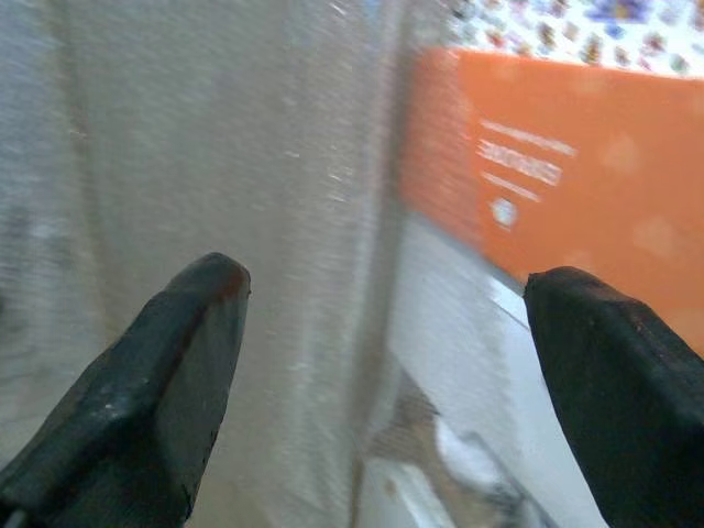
Estimate depth: the surface at (532, 48). Answer: 261 mm
is the surface at (618, 438) more distant from the lens than the surface at (334, 479)
Answer yes or no. Answer: no
distance camera the surface at (351, 349) Answer: 425 mm
What distance is the surface at (630, 366) from the camera at? Answer: 64 mm
